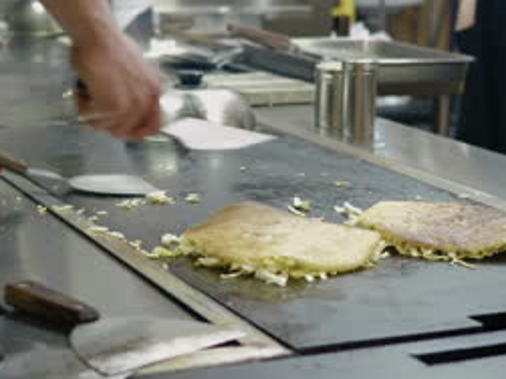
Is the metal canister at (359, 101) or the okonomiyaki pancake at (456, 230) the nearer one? The okonomiyaki pancake
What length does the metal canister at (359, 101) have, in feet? 0.4 feet
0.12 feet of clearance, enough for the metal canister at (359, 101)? No
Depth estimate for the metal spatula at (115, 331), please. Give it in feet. 5.5 feet
